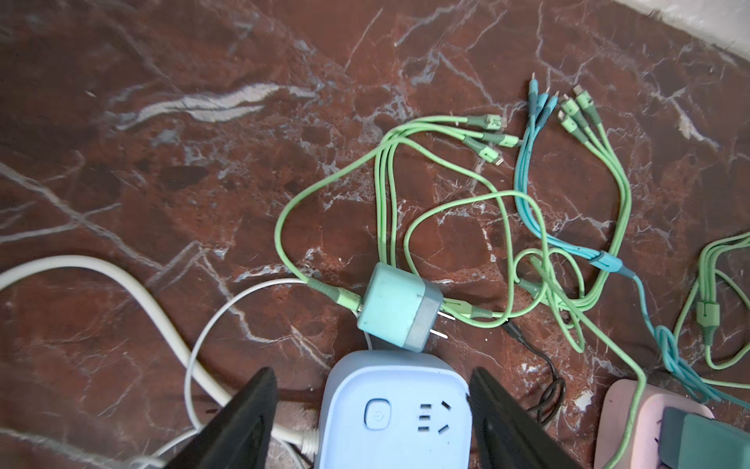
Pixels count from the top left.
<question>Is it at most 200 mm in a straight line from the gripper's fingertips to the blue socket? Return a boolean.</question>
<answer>true</answer>
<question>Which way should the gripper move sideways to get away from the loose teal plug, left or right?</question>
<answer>left</answer>
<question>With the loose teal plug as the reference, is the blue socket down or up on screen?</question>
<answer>down</answer>
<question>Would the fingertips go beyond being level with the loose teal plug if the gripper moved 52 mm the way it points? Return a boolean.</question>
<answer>false</answer>
